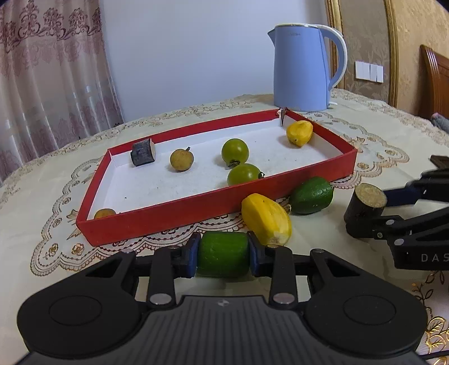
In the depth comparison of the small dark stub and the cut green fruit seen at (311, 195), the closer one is the cut green fruit.
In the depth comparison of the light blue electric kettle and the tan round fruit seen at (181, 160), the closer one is the tan round fruit.
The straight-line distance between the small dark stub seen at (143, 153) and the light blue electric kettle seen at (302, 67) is 412 mm.
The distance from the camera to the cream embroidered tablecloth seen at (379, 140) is 312 mm.
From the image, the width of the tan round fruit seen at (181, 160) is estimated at 32 mm.
